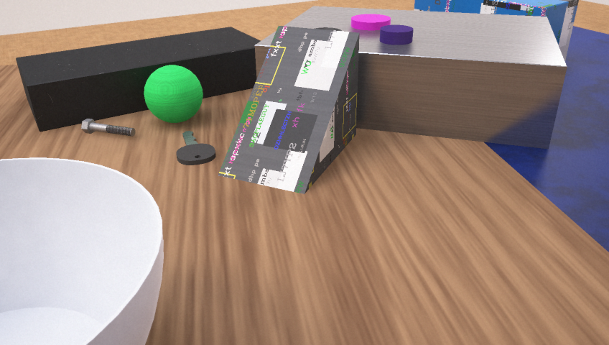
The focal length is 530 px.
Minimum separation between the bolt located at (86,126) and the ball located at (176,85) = 2 cm
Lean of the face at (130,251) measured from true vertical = 21°
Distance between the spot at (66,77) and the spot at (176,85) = 8 cm
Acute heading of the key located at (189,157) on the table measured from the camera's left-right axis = 71°
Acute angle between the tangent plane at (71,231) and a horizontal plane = 69°
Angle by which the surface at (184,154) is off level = 0°
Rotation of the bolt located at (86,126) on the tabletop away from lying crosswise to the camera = 19°
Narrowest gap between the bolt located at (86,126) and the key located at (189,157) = 3 cm
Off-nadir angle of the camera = 62°
